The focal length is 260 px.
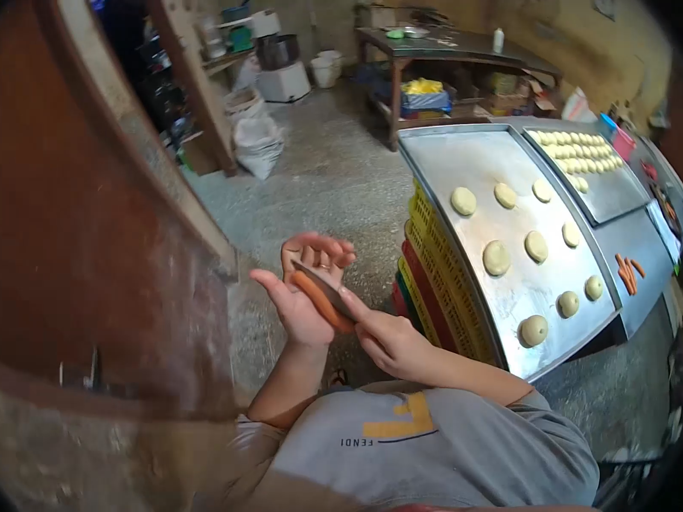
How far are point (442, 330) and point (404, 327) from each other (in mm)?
589

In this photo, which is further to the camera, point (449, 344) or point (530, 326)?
point (449, 344)

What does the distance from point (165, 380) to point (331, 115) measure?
2.409 meters

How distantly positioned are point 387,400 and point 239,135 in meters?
2.125

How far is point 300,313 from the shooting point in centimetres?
25.3

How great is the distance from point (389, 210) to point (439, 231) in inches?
44.52

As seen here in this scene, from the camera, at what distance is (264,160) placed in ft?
6.374

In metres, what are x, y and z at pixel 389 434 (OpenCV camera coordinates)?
(0.051, 0.178, 0.216)

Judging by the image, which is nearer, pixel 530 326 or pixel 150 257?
pixel 530 326

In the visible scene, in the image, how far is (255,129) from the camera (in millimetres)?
1946

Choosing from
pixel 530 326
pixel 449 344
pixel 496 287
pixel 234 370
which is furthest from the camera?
pixel 234 370

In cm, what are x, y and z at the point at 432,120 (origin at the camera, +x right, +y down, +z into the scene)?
(88.6, -126.7, 215.3)

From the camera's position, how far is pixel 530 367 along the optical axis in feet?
1.221

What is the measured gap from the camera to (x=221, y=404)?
101.1 centimetres

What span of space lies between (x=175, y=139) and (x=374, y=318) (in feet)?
8.811

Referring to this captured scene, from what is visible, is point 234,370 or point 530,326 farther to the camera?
point 234,370

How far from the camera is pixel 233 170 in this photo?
2.021m

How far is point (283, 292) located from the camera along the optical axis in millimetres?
243

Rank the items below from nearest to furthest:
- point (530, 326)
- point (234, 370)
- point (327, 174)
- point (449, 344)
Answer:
point (530, 326)
point (449, 344)
point (234, 370)
point (327, 174)

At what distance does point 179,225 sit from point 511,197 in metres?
1.246

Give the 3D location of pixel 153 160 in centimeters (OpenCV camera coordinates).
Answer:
(-78.6, -40.5, 84.8)

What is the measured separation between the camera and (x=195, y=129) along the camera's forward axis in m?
1.893

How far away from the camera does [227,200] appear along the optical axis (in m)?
1.965
